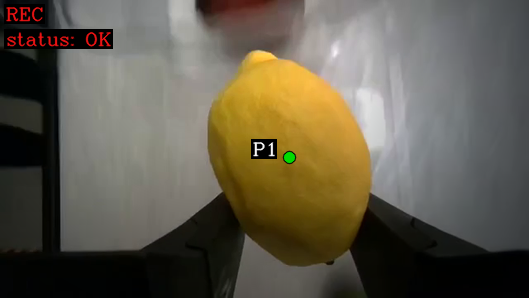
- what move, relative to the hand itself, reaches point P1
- Left 4 millimetres, up 27 millimetres, back 26 millimetres.
